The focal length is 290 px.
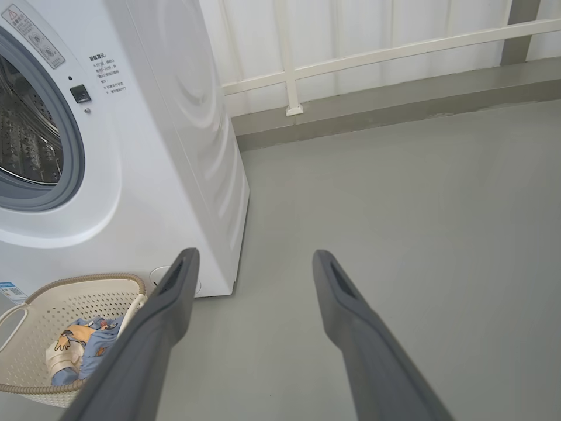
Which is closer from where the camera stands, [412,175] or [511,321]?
[511,321]

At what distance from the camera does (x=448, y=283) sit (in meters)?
0.557

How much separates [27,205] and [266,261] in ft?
1.609

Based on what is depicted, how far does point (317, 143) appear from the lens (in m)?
1.115

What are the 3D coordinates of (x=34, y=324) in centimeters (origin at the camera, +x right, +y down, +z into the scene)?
(-49.2, 23.0, 52.1)

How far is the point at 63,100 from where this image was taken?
36.1cm

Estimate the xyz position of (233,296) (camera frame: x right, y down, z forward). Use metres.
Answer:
(-0.100, 0.185, 0.613)

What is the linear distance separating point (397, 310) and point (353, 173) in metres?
0.475

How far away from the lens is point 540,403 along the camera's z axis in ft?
1.287

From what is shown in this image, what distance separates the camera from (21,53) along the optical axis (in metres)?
0.323

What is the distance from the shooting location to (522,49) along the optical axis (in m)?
1.109

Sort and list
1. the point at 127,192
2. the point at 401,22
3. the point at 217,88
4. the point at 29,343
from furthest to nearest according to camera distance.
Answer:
the point at 401,22, the point at 217,88, the point at 29,343, the point at 127,192

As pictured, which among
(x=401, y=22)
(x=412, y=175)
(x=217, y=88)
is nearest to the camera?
(x=217, y=88)

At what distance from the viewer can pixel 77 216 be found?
19.14 inches

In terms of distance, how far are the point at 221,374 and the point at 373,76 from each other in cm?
121.0

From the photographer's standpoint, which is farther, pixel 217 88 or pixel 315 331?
pixel 217 88

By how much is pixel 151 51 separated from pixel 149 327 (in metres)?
0.418

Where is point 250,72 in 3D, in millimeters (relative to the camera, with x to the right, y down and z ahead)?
(-120, -554, 1157)

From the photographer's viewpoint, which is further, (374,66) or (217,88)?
(374,66)

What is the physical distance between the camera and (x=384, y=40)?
3.570 feet

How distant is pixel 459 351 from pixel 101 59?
637mm

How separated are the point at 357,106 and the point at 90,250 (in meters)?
1.021

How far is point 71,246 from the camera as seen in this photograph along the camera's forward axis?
0.510 metres
